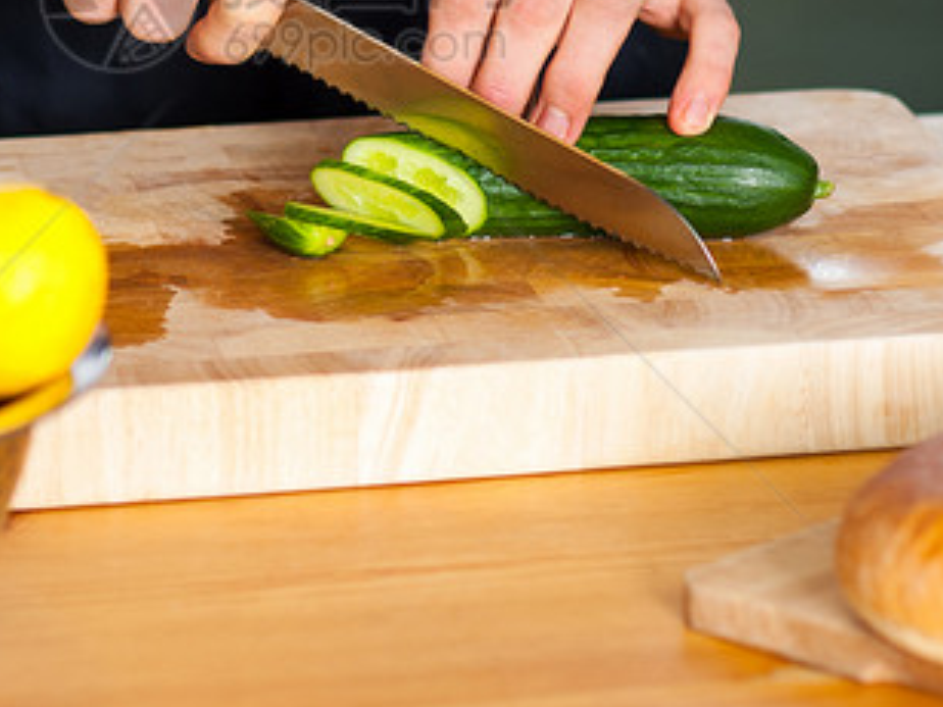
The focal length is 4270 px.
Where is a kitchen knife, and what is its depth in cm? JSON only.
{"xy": [485, 133], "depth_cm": 142.3}
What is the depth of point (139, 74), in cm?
168.2
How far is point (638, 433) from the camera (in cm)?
131.7
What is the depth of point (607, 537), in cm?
126.7
